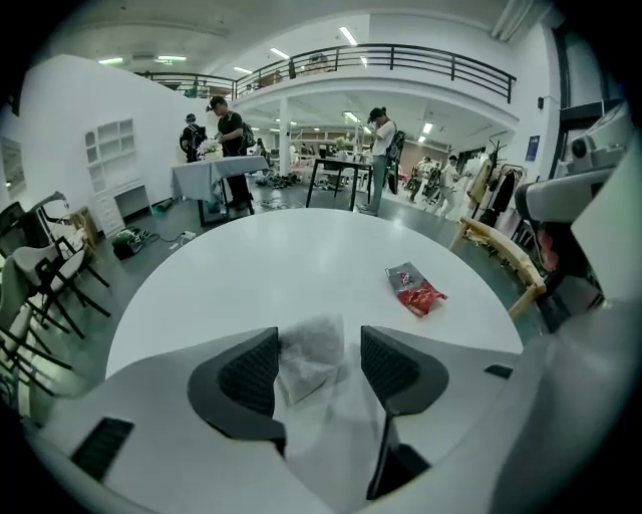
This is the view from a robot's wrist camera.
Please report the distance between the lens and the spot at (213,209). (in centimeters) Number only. 205.8
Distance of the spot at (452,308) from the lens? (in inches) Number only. 5.9
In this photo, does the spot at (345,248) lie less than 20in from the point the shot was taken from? yes
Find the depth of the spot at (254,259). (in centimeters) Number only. 19.8
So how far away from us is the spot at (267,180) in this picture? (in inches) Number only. 142.5
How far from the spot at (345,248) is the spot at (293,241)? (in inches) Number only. 3.3
